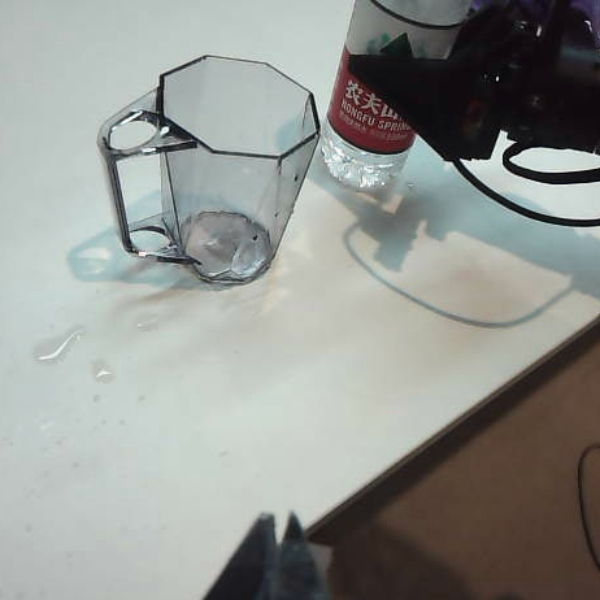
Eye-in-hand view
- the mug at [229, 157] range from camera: 11 inches
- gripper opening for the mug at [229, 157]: 4 inches
